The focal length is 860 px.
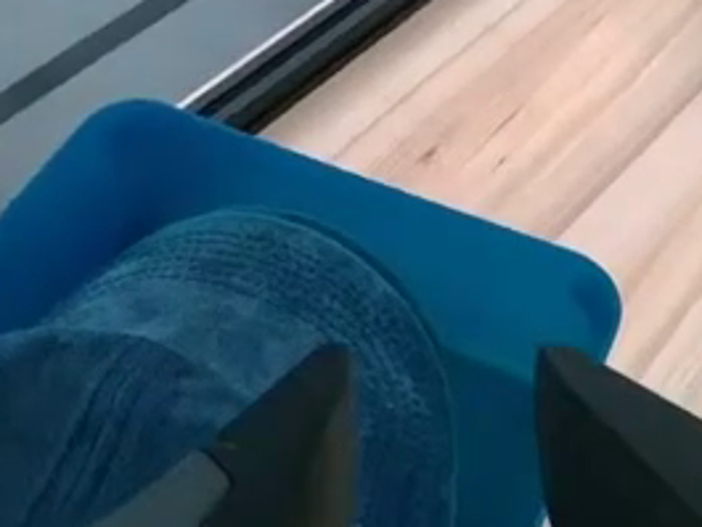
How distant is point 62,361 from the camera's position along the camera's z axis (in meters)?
0.206

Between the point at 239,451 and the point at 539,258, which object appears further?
the point at 539,258

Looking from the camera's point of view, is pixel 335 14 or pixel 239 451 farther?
pixel 335 14

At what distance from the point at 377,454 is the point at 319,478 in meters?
0.150

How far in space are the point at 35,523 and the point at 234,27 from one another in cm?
161.5

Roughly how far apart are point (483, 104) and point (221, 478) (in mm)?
320

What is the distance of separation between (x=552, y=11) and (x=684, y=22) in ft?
0.204

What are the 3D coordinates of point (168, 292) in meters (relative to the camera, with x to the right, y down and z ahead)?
(-0.052, 0.008, 0.245)

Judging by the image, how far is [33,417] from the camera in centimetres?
20.2

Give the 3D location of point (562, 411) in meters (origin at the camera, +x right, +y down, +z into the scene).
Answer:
(0.023, 0.016, 0.091)

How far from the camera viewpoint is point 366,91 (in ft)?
1.239

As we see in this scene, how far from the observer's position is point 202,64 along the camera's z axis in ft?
5.431

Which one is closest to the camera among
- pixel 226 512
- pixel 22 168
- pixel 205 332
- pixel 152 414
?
pixel 226 512

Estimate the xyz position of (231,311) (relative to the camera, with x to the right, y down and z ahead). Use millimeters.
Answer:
(-33, 13, 242)

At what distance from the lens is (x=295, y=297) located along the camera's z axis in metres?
0.252

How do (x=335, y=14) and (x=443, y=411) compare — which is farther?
(x=335, y=14)

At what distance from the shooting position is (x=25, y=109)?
5.265 feet

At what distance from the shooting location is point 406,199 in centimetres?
26.7

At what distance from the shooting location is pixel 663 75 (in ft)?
1.242

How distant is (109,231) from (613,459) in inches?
10.56

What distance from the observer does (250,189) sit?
0.945 feet

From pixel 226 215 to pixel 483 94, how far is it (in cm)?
14.8

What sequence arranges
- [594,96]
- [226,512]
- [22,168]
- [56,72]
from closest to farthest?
[226,512]
[594,96]
[22,168]
[56,72]
